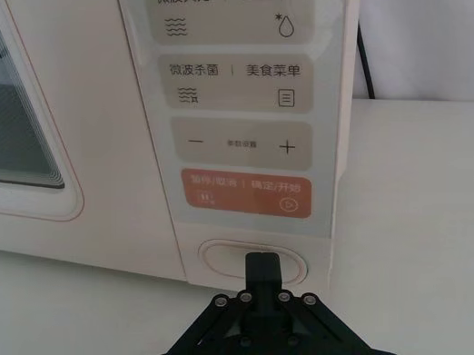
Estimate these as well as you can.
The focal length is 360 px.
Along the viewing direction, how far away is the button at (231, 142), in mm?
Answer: approx. 144 millimeters
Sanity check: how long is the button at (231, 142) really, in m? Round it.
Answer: approx. 0.06 meters
